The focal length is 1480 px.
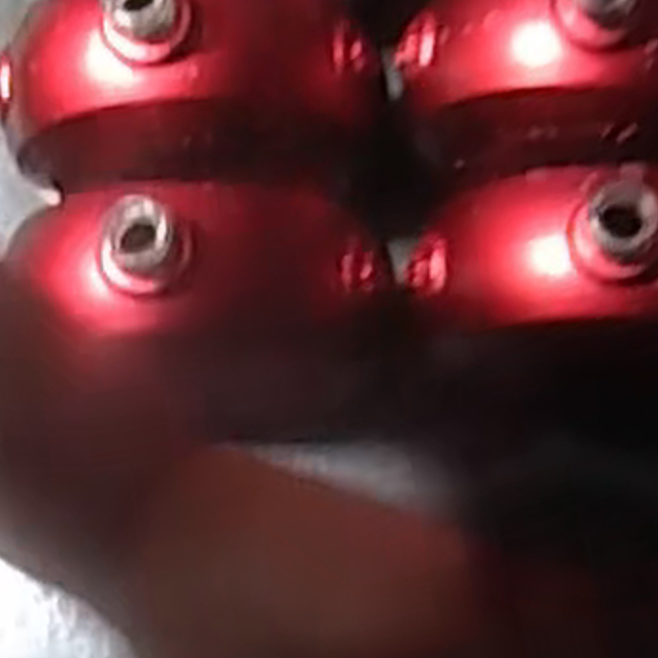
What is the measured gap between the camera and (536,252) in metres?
0.487

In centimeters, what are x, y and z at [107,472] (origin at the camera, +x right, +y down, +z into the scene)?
(-4.8, 3.1, 33.3)

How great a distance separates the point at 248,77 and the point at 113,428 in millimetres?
199

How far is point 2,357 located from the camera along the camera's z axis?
329 millimetres

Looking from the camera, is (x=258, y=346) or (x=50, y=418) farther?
(x=258, y=346)

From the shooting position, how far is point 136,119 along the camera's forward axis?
1.663ft

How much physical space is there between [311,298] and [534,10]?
0.122 meters

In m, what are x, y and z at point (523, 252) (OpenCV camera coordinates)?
(0.064, -0.025, 0.484)

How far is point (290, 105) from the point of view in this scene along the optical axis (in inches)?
20.35

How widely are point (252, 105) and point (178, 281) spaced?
0.243 ft

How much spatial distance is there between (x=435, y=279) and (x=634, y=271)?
3.00 inches

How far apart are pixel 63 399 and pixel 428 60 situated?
0.753ft

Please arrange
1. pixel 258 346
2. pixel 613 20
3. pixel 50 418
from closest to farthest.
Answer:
pixel 50 418 < pixel 613 20 < pixel 258 346

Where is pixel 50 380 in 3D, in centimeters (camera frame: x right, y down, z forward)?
(-6.1, 1.1, 33.5)

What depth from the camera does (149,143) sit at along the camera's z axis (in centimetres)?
51.8

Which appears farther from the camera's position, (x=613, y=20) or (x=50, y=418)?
(x=613, y=20)

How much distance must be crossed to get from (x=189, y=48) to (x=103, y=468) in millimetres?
198

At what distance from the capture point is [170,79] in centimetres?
49.5

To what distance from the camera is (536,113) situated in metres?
0.492

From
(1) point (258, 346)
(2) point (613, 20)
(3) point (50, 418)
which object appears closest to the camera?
(3) point (50, 418)

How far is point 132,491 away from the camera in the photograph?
33.3 cm

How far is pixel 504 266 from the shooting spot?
48.7 centimetres
